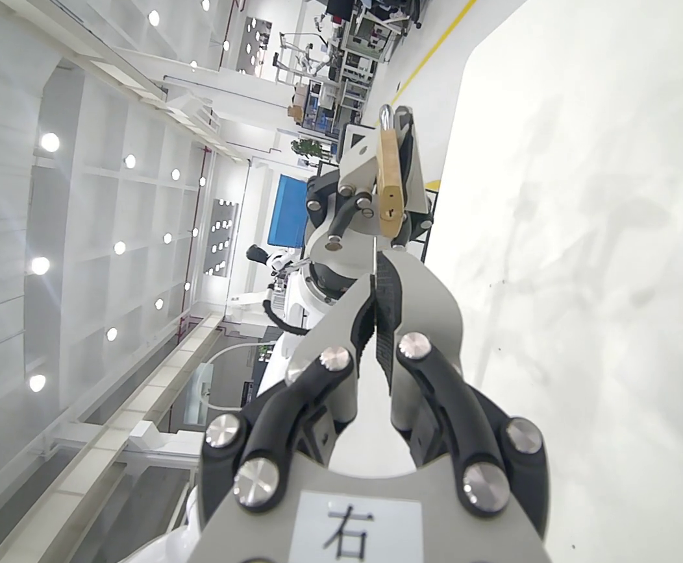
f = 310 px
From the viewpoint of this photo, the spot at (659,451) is 159 millimetres away.
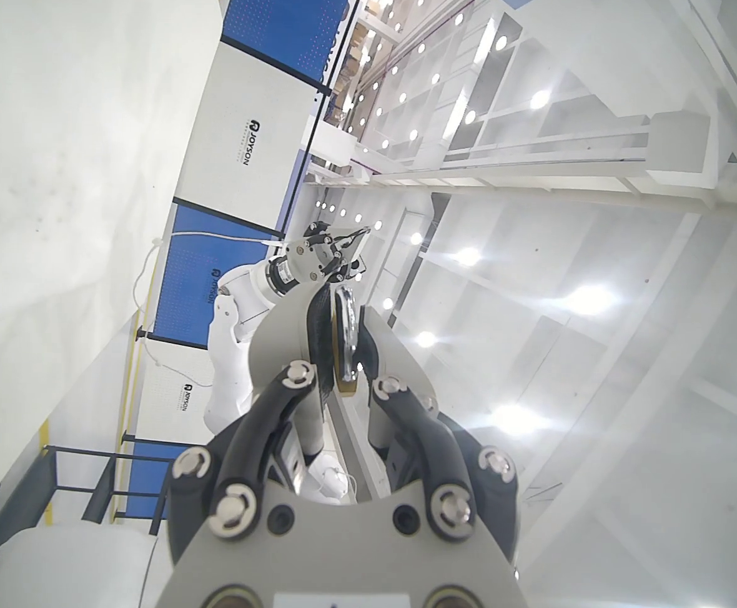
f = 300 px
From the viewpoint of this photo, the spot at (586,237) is 4260 millimetres away.
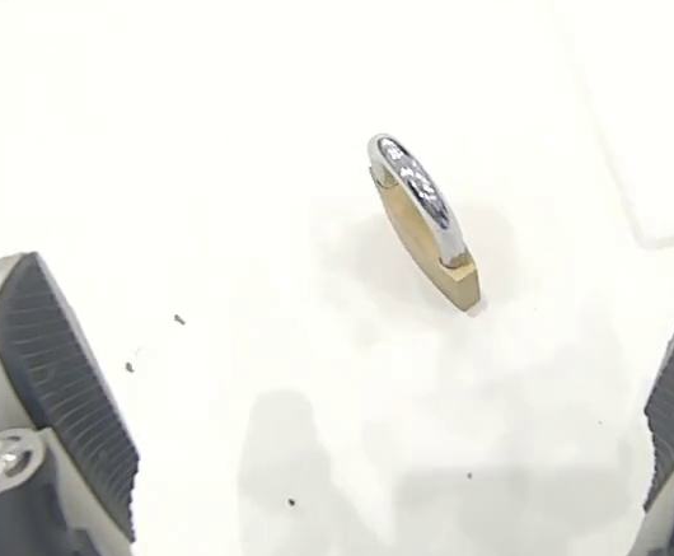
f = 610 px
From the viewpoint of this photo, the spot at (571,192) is 197 millimetres away.
